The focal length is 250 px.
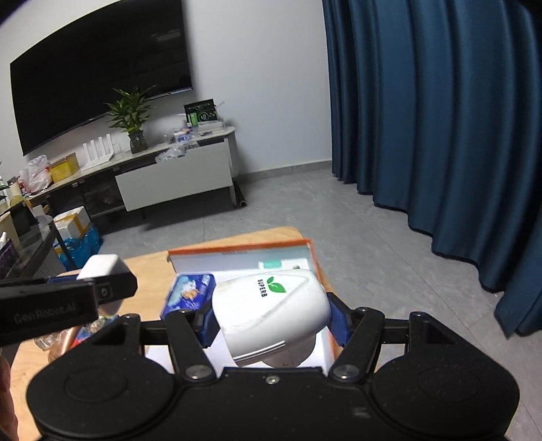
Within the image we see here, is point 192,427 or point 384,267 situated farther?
point 384,267

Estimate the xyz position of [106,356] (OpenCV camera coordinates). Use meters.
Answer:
(-0.048, 0.033, 0.054)

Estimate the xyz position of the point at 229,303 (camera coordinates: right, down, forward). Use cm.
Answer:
(-2.1, 3.0, 11.2)

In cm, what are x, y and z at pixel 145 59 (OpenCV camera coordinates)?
(-79.3, -110.2, 111.1)

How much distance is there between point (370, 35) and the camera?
94.8 cm

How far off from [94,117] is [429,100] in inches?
74.33

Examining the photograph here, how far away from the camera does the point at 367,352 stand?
66mm

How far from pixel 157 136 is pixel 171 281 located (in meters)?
1.462

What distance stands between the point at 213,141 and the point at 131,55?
860 mm

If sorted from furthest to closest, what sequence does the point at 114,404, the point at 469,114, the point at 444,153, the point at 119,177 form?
the point at 119,177, the point at 444,153, the point at 469,114, the point at 114,404

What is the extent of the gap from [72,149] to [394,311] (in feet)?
6.888

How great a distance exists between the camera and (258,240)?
47.6 cm

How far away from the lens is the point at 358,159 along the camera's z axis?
1.455m

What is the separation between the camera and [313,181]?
1.723 meters

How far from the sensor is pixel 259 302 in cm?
11.1

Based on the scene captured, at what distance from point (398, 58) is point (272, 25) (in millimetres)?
886

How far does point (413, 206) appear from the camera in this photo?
3.592 ft

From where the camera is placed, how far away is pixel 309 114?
161.5 cm

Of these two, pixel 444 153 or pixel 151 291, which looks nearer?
pixel 151 291

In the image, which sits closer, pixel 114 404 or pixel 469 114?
pixel 114 404

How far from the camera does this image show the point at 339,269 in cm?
96.9

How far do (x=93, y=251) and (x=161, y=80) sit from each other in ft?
3.632

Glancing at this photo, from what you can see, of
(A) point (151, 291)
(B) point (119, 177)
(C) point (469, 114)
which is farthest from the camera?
(B) point (119, 177)
